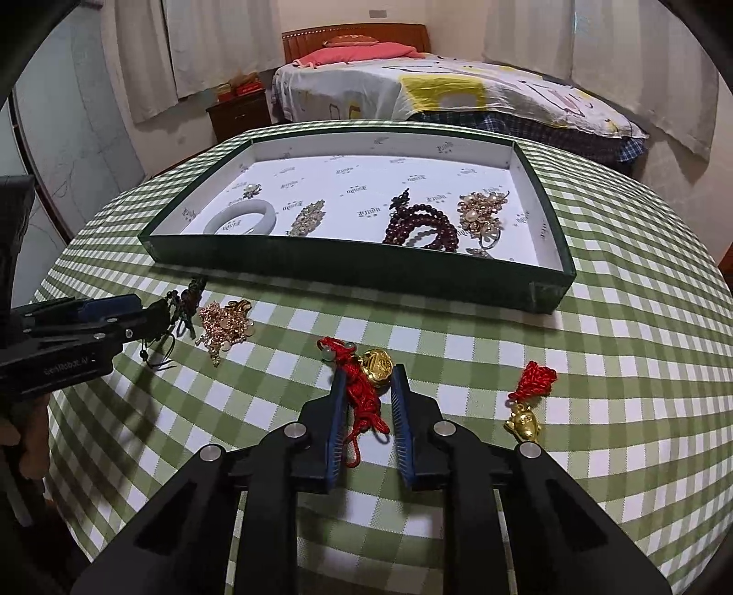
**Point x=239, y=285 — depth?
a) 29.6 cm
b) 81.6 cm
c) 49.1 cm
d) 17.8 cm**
d)

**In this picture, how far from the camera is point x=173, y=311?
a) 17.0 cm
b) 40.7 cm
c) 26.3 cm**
a)

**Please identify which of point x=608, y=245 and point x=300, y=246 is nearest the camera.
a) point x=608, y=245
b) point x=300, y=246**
b)

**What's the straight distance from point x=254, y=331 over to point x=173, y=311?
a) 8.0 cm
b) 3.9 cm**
a)

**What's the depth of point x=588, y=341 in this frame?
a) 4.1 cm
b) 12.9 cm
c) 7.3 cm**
b)

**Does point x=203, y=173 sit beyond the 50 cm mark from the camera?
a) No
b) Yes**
a)

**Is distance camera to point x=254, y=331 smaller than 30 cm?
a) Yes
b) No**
a)

